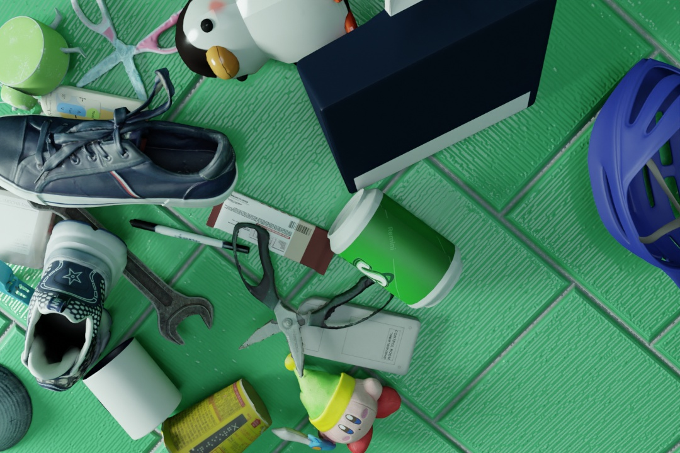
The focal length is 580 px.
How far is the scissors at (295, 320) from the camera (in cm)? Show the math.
Opposite edges: (233, 228), (389, 303)
Real size across the view ≈ 20.7 cm
Apparent size = √((389 − 233)² + (303 − 228)²) = 173 px
Depth = focal length × real size / apparent size = 580 × 20.7 / 173 = 69.4 cm
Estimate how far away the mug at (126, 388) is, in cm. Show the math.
Opposite edges: (104, 356), (162, 422)
Real size across the view ≈ 11.1 cm
Apparent size = √((162 − 104)² + (422 − 356)²) = 88 px
Depth = focal length × real size / apparent size = 580 × 11.1 / 88 = 73.2 cm
